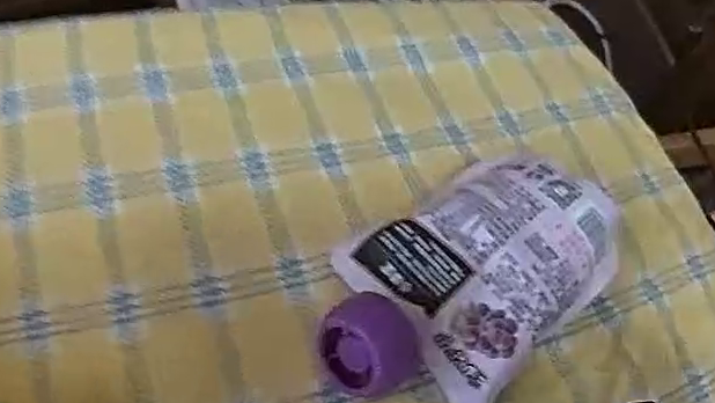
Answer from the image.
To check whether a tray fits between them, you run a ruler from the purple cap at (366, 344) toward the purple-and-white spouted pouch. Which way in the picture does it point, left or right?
Right

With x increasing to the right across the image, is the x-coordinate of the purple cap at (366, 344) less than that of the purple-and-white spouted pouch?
Yes

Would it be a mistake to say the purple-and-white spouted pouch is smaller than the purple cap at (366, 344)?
Yes

